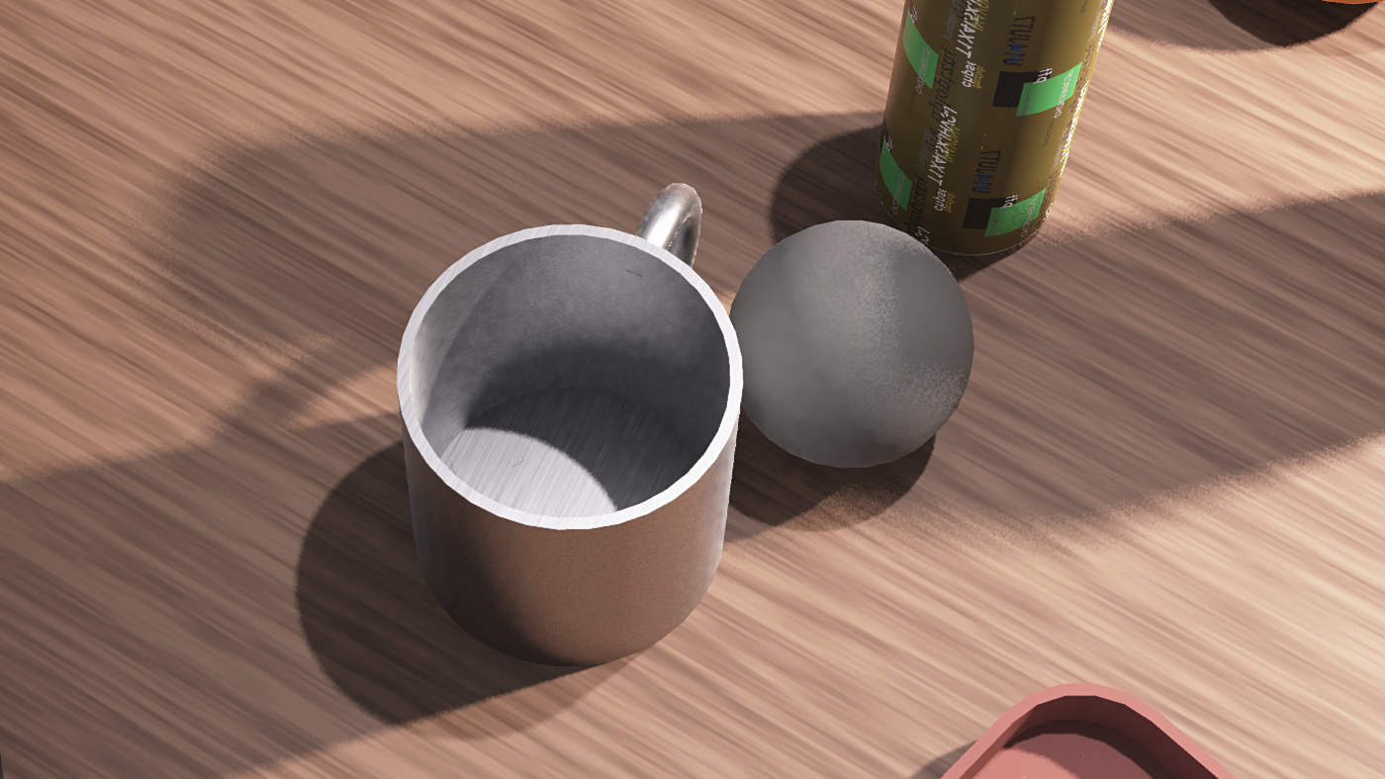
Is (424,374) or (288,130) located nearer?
(424,374)

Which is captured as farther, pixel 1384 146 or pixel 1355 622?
pixel 1384 146

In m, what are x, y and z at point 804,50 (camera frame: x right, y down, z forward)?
(0.034, -0.101, 0.842)

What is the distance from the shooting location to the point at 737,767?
736mm

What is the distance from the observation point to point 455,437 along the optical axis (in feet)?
2.536

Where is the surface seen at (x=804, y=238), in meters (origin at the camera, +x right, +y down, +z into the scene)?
(0.030, -0.040, 0.744)

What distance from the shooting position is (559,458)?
0.772m

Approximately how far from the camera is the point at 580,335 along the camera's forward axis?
0.755 metres

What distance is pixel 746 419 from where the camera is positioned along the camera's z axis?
2.572ft

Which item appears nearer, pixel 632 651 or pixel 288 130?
pixel 632 651

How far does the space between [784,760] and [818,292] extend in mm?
123

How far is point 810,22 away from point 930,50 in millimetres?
118

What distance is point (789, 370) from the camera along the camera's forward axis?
0.730 meters

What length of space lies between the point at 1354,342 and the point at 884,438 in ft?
0.509

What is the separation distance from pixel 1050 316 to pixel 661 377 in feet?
0.394

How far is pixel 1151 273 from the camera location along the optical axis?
0.811 meters

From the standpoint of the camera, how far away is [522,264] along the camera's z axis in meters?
0.717
